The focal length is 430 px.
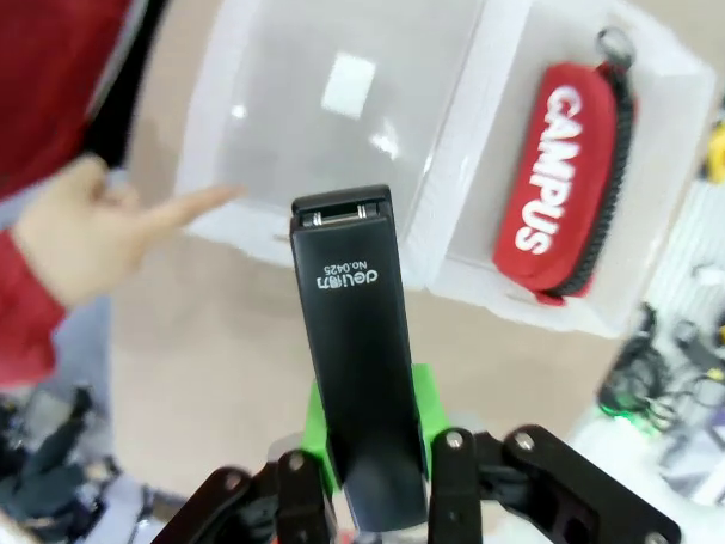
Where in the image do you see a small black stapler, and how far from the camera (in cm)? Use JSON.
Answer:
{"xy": [354, 338], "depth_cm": 11.6}

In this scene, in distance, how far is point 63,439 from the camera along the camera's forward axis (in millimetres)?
1250

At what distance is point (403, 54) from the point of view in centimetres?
34.7

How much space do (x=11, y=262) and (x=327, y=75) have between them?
286 mm

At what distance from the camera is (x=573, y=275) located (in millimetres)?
326

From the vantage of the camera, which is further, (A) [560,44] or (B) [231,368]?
(B) [231,368]

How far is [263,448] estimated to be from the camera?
1.640 ft

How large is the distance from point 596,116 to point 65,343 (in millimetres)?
1792

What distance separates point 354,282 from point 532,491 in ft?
0.234

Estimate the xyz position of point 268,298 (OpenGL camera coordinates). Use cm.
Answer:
(-9.4, -2.6, -42.7)

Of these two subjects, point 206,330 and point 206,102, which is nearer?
point 206,102

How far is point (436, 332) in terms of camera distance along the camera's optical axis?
45.0 centimetres

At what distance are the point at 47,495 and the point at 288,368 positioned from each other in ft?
4.171

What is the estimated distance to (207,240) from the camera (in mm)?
402

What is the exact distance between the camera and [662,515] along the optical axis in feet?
0.213

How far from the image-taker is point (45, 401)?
1501 millimetres

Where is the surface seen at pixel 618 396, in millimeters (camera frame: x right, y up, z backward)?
(442, -214, -640)
